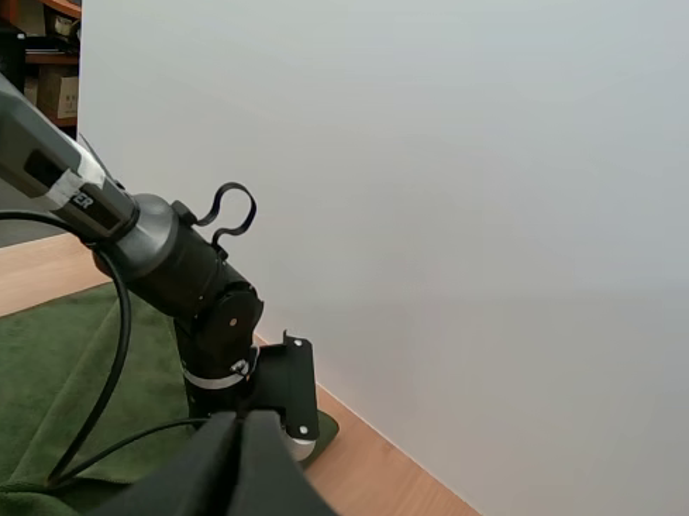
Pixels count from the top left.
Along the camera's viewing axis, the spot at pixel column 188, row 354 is 41.9 cm out.
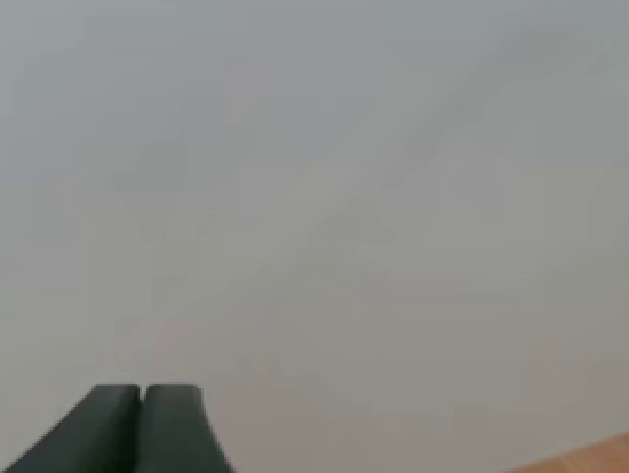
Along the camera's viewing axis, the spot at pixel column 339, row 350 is 49.5 cm out.
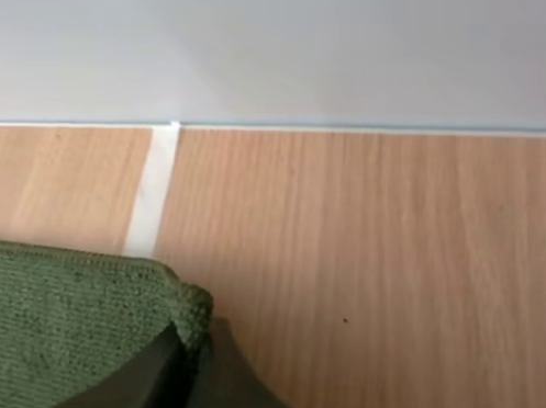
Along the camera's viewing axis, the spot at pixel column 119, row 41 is 12.7 cm out.
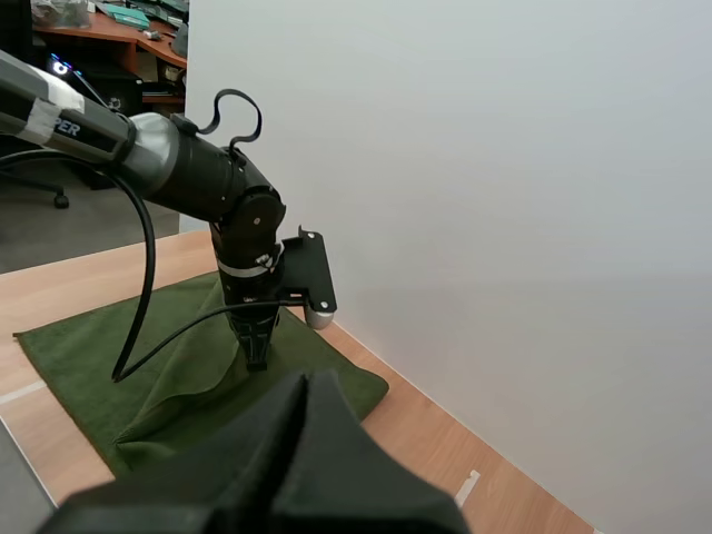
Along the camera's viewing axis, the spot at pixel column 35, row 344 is 53.8 cm out.
